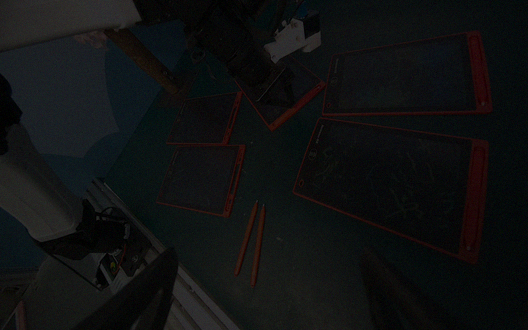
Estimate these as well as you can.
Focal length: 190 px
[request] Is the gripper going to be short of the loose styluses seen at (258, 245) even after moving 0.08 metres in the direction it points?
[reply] Yes
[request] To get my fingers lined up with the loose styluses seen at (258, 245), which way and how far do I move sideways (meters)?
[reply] 0.012 metres left
